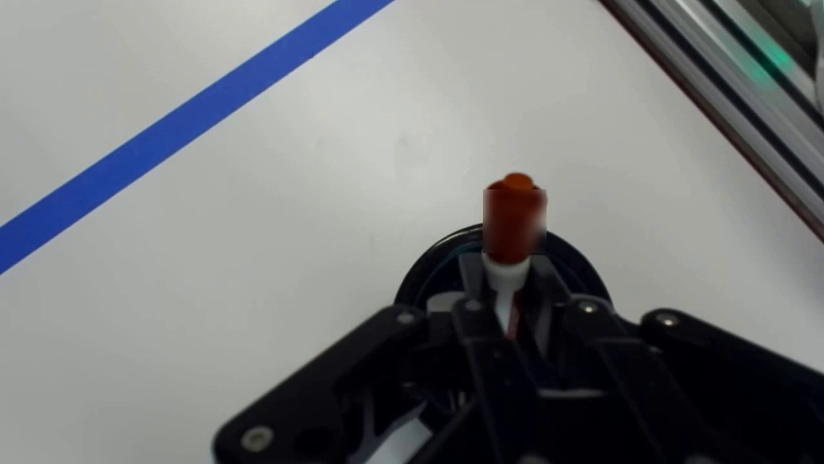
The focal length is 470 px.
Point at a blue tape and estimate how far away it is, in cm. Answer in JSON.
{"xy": [27, 232], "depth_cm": 27.6}
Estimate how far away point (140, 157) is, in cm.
29.1
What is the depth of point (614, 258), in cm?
31.4
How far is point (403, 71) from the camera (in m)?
0.32
